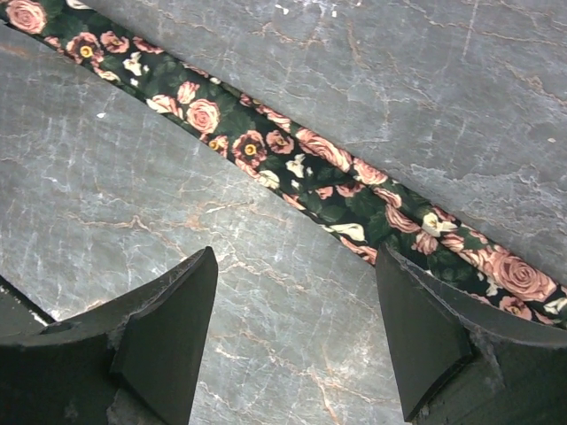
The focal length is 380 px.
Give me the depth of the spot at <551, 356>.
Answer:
About 4.5 centimeters.
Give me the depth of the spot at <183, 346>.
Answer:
About 10.8 centimeters.
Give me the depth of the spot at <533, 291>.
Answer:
About 21.1 centimeters.
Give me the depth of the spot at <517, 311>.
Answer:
About 21.2 centimeters.
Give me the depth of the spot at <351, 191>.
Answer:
About 23.1 centimeters.
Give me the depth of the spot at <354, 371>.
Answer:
About 24.7 centimeters.
